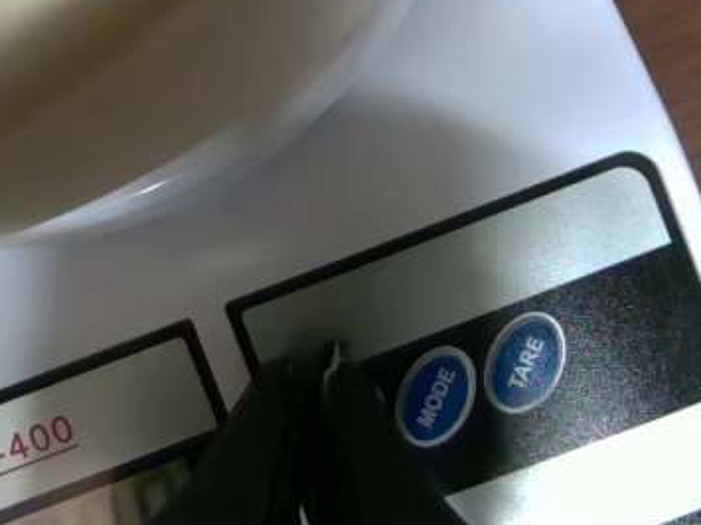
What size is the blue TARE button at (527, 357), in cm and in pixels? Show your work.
Real span ≈ 1.5 cm
Edge pixels: (502, 410), (548, 316)
Span in pixels = √((548 - 502)² + (410 - 316)²) = 105 px
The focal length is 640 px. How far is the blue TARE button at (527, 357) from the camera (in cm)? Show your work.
Distance from the camera = focal length · real span / span in pixels = 640 · 1.5 / 105 = 9.1 cm
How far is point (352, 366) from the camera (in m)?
0.09
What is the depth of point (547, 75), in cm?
9.7
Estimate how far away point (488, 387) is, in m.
0.09
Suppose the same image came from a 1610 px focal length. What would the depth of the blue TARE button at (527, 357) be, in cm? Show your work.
Distance from the camera = focal length · real span / span in pixels = 1610 · 1.5 / 105 = 23.0 cm
